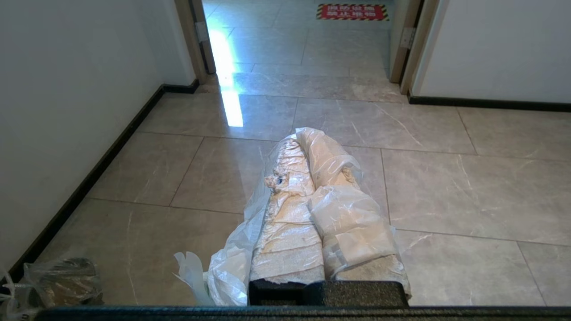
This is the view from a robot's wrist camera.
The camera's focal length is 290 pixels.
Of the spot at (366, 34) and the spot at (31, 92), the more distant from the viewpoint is the spot at (366, 34).
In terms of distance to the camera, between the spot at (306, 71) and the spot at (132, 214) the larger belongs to the spot at (306, 71).
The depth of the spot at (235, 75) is 1.79 m.
